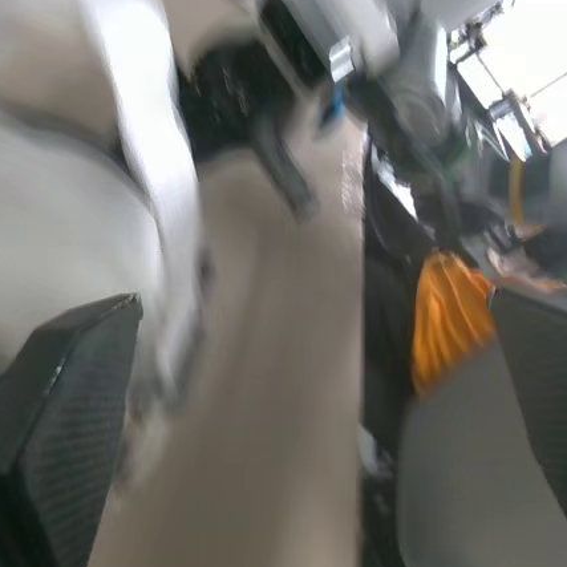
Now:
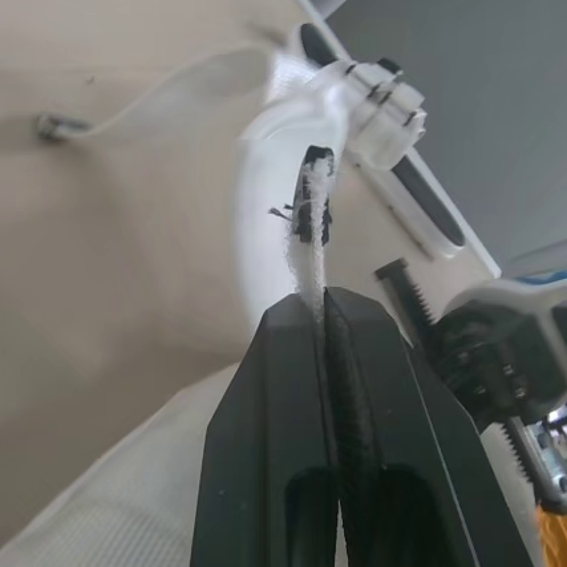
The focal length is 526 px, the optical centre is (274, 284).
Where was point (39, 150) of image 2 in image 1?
out of view
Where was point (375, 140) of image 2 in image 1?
out of view
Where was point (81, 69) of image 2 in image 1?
out of view
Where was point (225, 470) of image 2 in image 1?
on the gripper
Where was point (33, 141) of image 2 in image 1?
out of view
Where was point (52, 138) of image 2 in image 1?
out of view
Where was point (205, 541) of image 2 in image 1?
on the gripper
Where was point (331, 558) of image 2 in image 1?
on the gripper
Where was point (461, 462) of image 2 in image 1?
on the gripper
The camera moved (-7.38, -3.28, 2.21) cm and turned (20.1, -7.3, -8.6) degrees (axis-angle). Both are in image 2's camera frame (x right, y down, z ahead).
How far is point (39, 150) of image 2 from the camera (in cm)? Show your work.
Same point in image 1: out of view, so can't triangulate
Depth: about 17.5 cm
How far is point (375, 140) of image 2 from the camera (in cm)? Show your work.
Same point in image 1: out of view, so can't triangulate
Depth: about 44.7 cm
